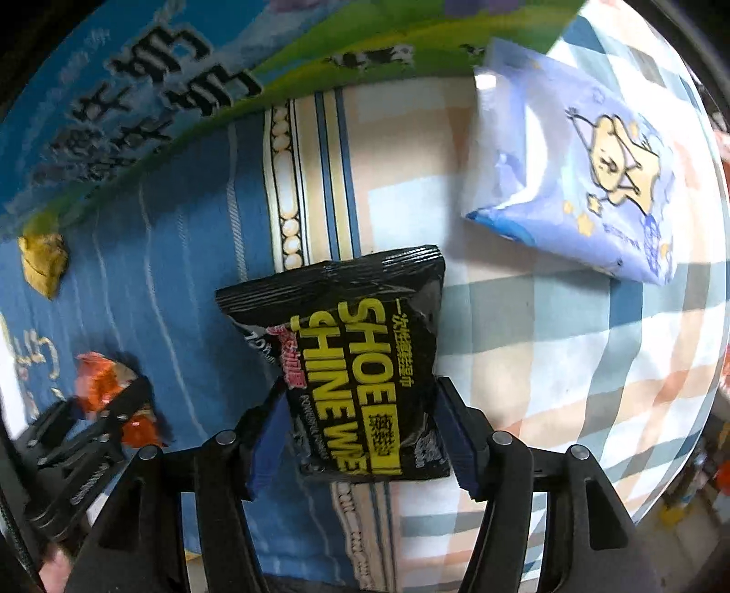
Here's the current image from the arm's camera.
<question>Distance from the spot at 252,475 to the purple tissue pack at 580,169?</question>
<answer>Roughly 14.3 centimetres in a straight line.</answer>
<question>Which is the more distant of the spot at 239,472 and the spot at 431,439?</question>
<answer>I'd go with the spot at 431,439.</answer>
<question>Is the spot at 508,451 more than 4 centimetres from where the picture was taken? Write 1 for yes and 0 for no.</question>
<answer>1</answer>
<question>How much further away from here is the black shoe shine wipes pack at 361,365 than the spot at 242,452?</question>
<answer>Around 3.1 centimetres deeper.</answer>
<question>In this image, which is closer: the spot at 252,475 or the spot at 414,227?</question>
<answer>It looks like the spot at 252,475 is nearer.</answer>
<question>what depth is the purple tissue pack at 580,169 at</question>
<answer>Depth: 6.9 centimetres.</answer>
